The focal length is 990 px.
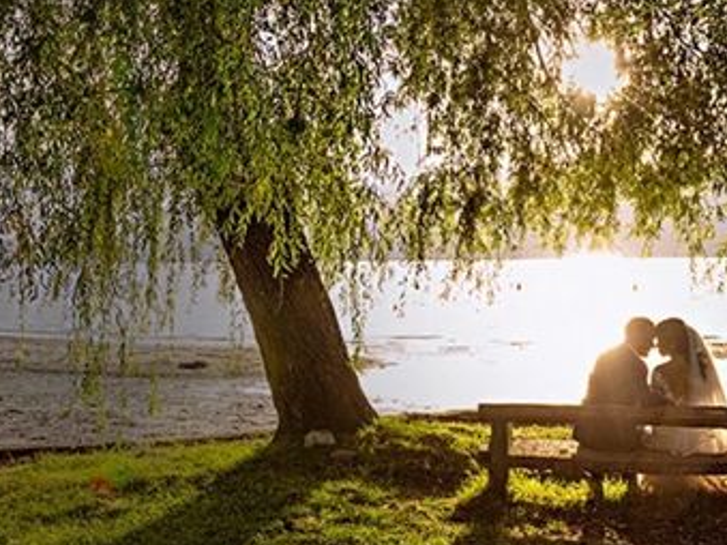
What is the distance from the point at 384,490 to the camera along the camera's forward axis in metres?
9.96

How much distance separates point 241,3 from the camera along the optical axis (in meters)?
5.06

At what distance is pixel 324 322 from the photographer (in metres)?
11.8

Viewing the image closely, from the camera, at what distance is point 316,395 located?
38.8 feet

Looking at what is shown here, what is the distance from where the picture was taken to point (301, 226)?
19.4 feet

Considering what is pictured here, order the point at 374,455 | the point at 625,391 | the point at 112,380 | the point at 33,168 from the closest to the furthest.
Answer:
the point at 33,168, the point at 625,391, the point at 374,455, the point at 112,380

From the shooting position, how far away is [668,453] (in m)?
8.39

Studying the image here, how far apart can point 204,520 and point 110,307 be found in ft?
10.7

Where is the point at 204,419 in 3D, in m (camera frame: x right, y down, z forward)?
(-3.50, 3.23, 22.12)

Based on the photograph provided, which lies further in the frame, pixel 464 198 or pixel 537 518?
pixel 537 518

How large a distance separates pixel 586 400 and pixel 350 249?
3874mm

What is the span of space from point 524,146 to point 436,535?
3479 millimetres

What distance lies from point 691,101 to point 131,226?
12.1ft

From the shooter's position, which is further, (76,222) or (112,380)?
(112,380)

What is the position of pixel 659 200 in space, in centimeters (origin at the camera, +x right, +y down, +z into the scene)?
(217, -53, 716)

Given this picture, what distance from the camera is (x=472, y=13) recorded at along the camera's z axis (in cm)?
629

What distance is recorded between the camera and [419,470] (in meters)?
10.5

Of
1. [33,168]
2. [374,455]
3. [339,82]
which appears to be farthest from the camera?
[374,455]

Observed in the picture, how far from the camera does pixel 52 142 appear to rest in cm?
604

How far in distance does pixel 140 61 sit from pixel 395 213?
2.28m

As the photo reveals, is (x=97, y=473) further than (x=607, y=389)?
Yes

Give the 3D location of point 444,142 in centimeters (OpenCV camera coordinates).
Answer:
(55, -88, 665)

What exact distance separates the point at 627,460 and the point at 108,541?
14.5 feet
